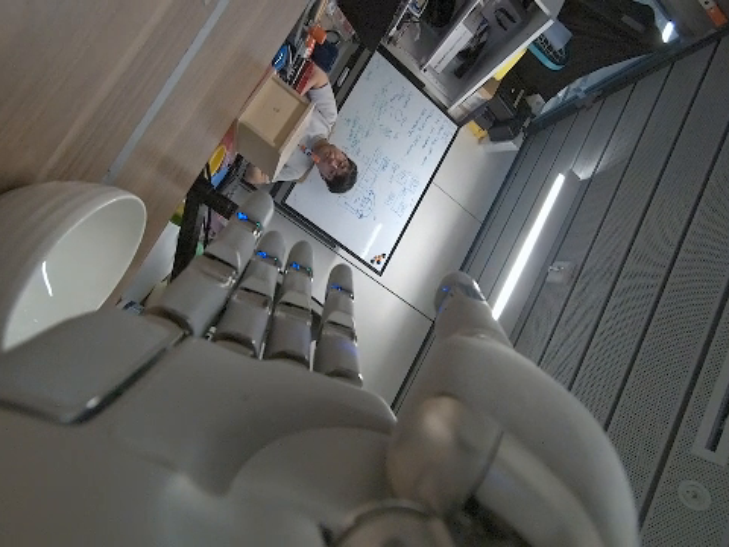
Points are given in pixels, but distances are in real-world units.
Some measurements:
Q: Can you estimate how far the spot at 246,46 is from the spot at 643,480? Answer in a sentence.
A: They're about 1.60 m apart.
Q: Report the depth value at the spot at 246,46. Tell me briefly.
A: Depth: 0.49 m.
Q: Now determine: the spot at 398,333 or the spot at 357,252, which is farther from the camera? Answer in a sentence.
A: My answer is the spot at 398,333.
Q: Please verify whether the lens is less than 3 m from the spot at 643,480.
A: Yes.
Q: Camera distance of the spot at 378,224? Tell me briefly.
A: Estimated at 2.27 m.
